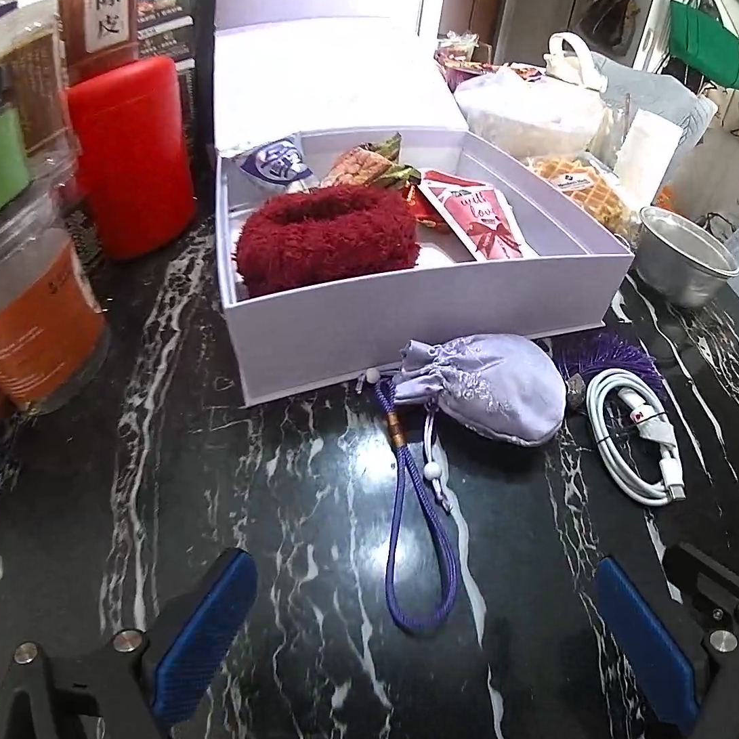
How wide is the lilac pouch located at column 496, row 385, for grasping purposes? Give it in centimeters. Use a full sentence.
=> The lilac pouch located at column 496, row 385 is approximately 4.2 centimeters in width.
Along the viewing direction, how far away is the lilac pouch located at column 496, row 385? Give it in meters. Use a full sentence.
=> The lilac pouch located at column 496, row 385 has a depth from the camera of 0.164 meters.
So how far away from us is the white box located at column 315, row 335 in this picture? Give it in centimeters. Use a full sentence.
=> Measured from the camera, the white box located at column 315, row 335 is 16.8 centimeters away.
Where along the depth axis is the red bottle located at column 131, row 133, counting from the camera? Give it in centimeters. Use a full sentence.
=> The red bottle located at column 131, row 133 sits 16.8 centimeters from the camera.
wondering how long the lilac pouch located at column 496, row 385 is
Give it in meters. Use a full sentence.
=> The span of the lilac pouch located at column 496, row 385 along its longest direction is 0.074 meters.
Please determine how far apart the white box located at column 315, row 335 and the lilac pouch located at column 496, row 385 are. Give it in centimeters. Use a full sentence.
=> In the real scene, the white box located at column 315, row 335 and the lilac pouch located at column 496, row 385 are separated by 7.8 centimeters, point to point.
